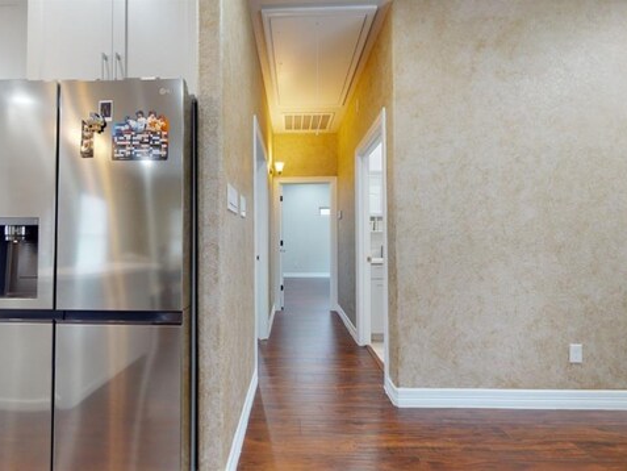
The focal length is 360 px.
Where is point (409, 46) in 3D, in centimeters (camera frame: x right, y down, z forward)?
(68, -136, 263)

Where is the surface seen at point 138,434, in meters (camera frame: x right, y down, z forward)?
(-0.70, 0.80, 1.37)

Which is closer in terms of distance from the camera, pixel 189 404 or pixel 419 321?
pixel 189 404

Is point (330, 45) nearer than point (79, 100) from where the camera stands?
No

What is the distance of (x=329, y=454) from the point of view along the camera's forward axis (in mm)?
1992

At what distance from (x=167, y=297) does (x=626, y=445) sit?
272 centimetres

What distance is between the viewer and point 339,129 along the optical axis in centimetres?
534

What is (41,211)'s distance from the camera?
138 centimetres

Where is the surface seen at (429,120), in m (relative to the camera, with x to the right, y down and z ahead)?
(0.82, -0.83, 2.64)

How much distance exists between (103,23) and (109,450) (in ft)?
6.37

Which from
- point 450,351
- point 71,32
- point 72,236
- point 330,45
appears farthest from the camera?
point 330,45

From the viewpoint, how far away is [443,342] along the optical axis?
262 centimetres

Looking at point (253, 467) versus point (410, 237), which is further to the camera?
point (410, 237)

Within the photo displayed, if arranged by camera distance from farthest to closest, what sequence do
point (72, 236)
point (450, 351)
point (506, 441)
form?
point (450, 351)
point (506, 441)
point (72, 236)

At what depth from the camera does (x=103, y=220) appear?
4.52ft

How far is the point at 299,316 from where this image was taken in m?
5.39

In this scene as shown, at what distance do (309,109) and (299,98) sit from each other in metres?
0.38

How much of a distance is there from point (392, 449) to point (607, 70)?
2.98 m

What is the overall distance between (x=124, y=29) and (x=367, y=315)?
335 cm

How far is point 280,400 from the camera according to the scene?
8.57 feet

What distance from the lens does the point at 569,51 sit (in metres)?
2.72

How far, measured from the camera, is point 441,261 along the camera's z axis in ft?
8.63

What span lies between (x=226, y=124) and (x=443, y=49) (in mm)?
1831
